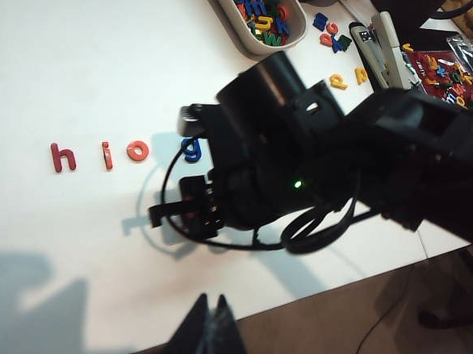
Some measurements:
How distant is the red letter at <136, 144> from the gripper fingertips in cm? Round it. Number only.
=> 36
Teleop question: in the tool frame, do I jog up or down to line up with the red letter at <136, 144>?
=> down
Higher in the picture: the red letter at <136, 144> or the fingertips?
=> the red letter at <136, 144>
